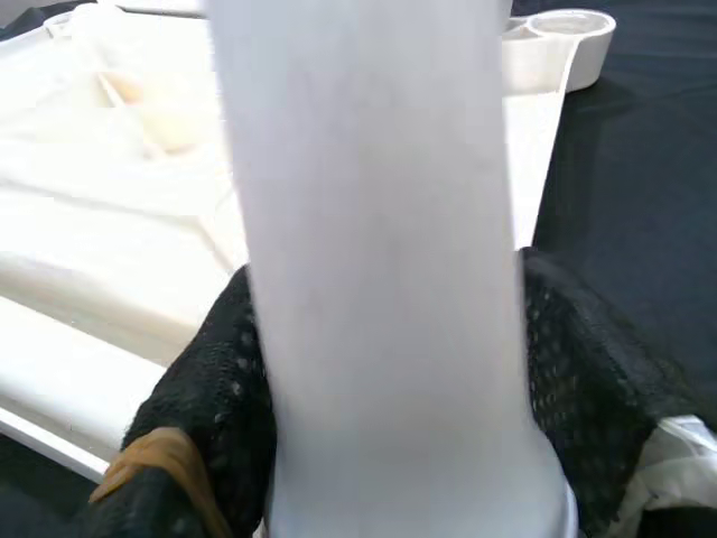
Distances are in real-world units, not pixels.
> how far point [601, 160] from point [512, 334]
9.7 in
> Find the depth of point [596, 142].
11.2 in
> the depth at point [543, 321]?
2.6 in
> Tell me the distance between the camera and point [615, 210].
9.2 in
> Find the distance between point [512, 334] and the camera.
2.6 in
